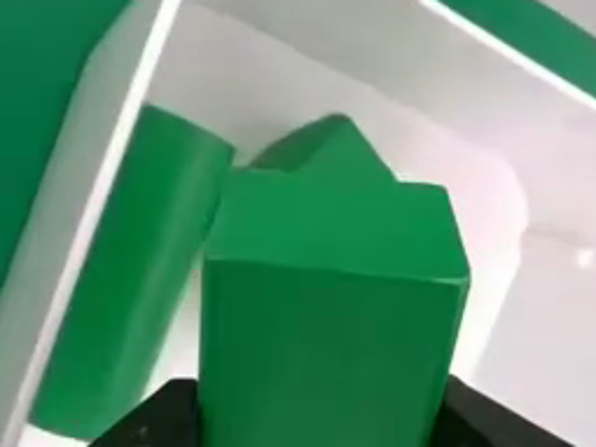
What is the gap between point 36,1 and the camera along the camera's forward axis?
0.156 m

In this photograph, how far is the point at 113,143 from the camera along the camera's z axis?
9.2cm

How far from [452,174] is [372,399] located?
0.120 m

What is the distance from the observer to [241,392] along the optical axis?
0.299ft

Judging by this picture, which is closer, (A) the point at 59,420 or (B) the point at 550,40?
(A) the point at 59,420

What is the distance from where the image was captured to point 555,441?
0.270 ft

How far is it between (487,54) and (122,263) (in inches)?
3.40

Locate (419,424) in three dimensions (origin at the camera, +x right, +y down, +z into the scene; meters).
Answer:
(0.015, 0.025, 0.093)

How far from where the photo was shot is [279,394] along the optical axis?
91 mm

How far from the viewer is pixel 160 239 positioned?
14.8 centimetres

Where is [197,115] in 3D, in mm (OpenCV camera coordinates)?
(-23, -24, 171)

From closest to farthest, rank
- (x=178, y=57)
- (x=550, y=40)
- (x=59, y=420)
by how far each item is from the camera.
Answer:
(x=59, y=420) → (x=178, y=57) → (x=550, y=40)

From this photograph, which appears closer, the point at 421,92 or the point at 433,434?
the point at 433,434

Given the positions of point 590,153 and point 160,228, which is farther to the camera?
point 590,153

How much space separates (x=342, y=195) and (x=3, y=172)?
0.089 m

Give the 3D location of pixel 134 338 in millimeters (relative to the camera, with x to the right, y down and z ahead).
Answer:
(-33, 23, 148)

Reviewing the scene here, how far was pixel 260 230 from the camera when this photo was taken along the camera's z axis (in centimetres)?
9.1

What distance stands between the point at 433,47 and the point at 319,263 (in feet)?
0.305

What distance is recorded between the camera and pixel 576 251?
20.0cm

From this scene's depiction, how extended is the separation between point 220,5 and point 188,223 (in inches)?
1.97

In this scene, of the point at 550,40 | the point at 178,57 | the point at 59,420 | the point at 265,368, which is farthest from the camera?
the point at 550,40

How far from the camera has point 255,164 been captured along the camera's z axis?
0.175 metres

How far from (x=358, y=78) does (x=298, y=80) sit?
0.050ft
